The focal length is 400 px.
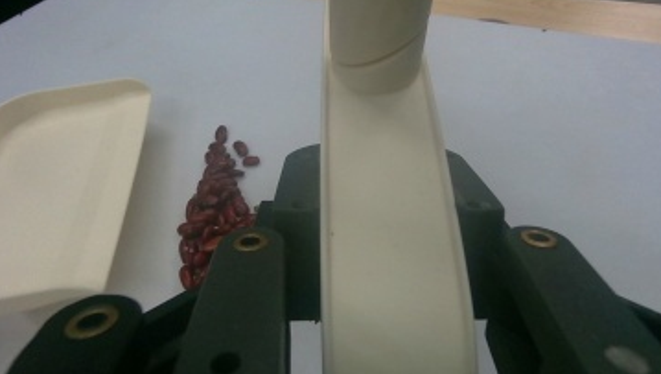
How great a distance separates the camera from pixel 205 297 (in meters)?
0.061

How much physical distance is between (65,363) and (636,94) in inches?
12.87

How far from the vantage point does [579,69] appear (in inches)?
11.23

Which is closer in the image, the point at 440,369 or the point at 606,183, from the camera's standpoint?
the point at 440,369

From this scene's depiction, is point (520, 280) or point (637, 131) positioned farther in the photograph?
point (637, 131)

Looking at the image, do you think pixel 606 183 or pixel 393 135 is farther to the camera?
pixel 606 183

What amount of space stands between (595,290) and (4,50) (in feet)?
1.931

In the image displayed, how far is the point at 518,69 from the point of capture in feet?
0.969

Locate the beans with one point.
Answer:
(220,205)

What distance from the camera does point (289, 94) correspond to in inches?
12.62

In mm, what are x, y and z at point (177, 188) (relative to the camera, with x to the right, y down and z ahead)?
(-103, 1, 273)

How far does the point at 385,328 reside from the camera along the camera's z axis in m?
0.065

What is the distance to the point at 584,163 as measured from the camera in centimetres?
23.1

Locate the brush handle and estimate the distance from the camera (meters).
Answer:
[385, 238], 0.073 meters

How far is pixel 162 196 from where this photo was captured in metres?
0.271

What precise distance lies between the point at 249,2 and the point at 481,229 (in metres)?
0.435

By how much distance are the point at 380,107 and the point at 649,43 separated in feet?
1.041

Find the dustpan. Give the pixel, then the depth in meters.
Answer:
(35, 210), 0.235 meters

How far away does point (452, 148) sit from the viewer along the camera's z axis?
0.256 meters

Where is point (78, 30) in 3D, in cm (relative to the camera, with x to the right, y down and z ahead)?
(-28.9, -18.0, 46.1)
